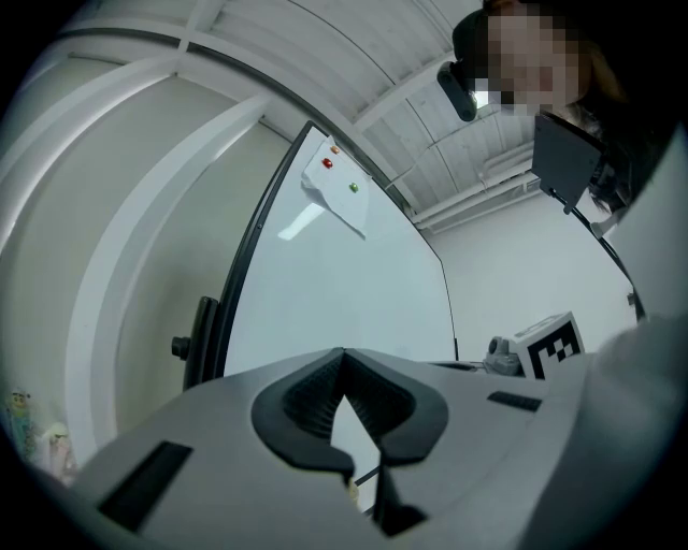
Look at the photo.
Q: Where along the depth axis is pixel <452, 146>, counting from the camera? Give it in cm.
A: 127.9 centimetres.
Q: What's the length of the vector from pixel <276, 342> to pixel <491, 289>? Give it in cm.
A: 205.7 centimetres.
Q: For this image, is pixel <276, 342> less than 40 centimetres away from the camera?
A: Yes.
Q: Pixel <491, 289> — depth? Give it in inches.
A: 54.4 inches.
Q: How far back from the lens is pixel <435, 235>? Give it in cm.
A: 206.9 centimetres.
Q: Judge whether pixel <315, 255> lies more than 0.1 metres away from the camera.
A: Yes.
